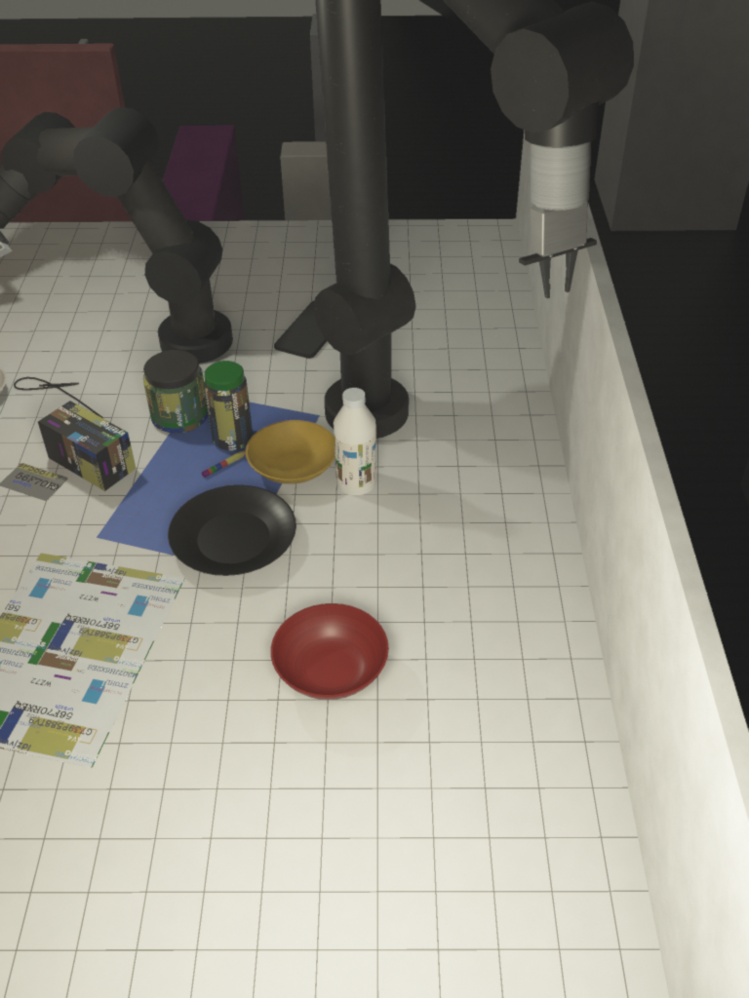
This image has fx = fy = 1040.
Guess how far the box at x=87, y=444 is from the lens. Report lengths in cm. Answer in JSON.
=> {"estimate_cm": 148}
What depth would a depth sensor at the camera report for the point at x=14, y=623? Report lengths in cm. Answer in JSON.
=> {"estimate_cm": 134}
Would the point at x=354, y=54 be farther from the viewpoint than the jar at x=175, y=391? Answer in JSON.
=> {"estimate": false}
